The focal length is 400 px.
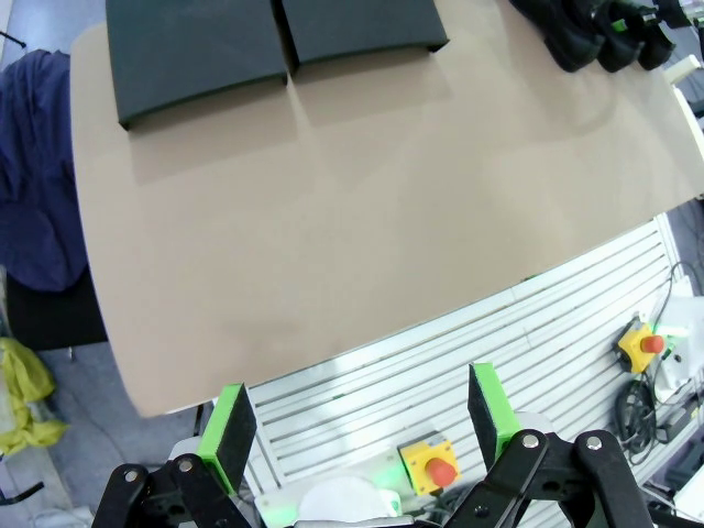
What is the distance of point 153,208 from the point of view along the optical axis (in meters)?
0.449

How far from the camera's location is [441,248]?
0.507 metres

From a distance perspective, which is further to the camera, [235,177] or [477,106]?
[477,106]

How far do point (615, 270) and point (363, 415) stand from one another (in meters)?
0.594

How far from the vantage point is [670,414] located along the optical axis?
0.695 meters

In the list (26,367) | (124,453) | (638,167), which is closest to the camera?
(638,167)

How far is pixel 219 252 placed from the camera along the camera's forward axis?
45.9 centimetres

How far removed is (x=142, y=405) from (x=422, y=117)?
0.530m

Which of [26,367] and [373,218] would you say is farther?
[26,367]

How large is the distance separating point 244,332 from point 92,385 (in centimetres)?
117.5

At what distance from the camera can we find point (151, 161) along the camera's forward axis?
45.5cm

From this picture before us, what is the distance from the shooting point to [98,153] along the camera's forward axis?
44.2 cm

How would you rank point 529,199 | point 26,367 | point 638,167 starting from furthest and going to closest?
1. point 26,367
2. point 638,167
3. point 529,199

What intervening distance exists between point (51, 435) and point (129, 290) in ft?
3.772

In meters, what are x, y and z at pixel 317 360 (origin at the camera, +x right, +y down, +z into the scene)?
(-0.046, 0.105, 0.464)

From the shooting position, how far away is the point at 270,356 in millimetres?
455

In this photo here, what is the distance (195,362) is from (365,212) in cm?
27.7

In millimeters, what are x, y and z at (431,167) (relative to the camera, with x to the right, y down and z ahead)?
(102, -140, 518)

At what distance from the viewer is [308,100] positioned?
50.0 cm

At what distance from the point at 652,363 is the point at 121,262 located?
0.990 meters

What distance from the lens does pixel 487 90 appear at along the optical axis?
55.2 cm

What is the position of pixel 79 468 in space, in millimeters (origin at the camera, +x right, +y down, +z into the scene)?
(-1072, 762, 1146)

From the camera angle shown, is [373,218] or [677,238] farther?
[677,238]
